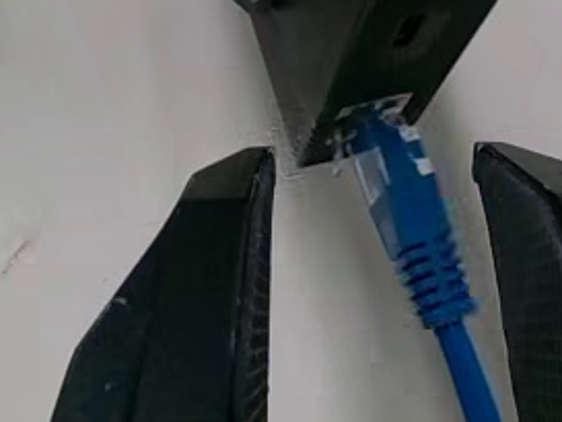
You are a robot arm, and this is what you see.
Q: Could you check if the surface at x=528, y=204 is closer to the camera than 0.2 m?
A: Yes
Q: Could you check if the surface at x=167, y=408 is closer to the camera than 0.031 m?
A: No
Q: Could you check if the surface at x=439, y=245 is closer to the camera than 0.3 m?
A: Yes
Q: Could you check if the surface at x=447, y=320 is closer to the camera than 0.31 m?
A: Yes
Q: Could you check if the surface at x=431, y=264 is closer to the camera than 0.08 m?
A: No
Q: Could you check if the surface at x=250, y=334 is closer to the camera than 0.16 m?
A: Yes
